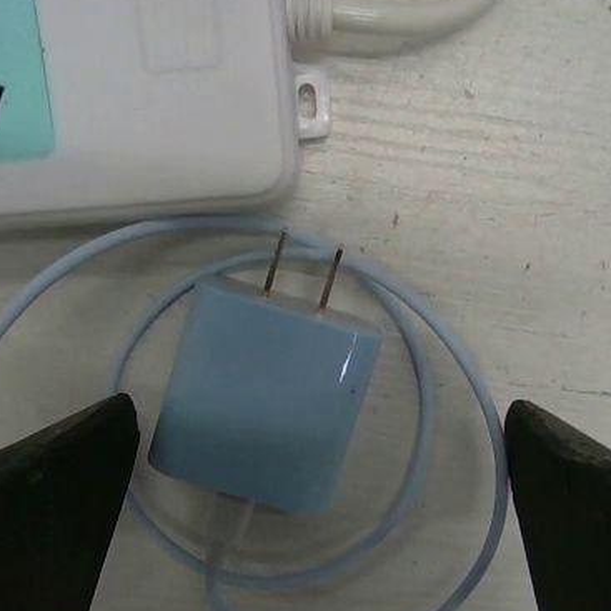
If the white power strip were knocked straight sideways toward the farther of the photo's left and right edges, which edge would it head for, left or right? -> Right.
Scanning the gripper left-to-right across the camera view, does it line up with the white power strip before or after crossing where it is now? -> Before.
